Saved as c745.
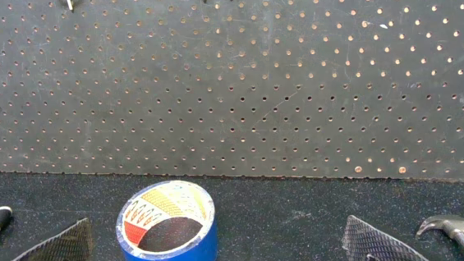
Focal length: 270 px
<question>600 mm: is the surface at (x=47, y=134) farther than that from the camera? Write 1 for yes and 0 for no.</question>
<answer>0</answer>
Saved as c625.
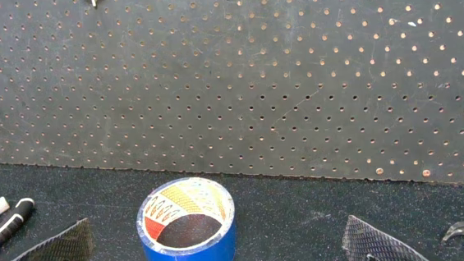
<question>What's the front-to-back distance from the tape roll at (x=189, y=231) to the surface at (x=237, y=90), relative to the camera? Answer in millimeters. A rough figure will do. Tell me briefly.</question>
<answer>About 45 mm.</answer>
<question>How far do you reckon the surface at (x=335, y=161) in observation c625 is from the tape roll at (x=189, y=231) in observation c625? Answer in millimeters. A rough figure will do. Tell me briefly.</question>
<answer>Around 191 mm, point to point.</answer>
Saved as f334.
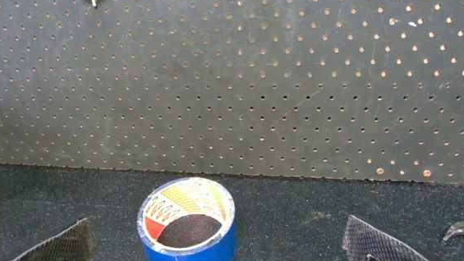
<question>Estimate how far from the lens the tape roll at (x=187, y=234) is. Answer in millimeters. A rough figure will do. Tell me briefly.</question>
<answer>271 mm or so.</answer>
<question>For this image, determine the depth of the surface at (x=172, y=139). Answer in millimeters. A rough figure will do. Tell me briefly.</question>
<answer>Maybe 349 mm.</answer>
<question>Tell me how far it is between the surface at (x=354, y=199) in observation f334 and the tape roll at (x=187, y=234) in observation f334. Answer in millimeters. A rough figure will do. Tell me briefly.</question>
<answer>Approximately 191 mm.</answer>
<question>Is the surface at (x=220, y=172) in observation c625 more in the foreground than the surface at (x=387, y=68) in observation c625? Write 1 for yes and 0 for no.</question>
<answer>0</answer>
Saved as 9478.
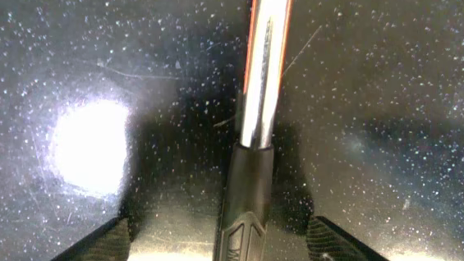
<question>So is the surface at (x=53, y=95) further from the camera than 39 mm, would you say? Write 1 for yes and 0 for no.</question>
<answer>1</answer>
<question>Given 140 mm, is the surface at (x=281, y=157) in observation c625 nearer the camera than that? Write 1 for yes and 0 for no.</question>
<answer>0</answer>
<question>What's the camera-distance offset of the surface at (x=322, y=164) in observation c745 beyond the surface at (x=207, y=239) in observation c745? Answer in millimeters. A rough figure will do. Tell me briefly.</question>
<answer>Just about 114 mm.</answer>
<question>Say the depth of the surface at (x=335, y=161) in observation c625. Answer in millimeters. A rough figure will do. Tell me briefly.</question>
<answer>Close to 331 mm.</answer>
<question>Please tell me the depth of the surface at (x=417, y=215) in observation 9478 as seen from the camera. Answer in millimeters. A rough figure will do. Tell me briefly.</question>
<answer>Approximately 103 mm.</answer>
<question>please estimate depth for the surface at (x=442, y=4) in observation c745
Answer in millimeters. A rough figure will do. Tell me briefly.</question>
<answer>Estimated at 276 mm.</answer>
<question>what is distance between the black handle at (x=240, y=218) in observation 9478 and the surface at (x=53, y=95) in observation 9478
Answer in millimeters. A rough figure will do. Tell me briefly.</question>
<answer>About 72 mm.</answer>
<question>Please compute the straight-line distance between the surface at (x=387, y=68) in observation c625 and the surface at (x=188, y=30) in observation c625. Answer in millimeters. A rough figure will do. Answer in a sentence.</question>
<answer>My estimate is 218 mm.</answer>
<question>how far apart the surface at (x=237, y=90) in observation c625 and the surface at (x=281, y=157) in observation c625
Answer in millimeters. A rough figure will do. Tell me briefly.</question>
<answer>Just about 99 mm.</answer>
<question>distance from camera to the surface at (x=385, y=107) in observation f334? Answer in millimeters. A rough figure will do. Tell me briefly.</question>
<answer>About 304 mm.</answer>
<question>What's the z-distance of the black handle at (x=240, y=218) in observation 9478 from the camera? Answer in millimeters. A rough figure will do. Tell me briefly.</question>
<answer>Around 88 mm.</answer>
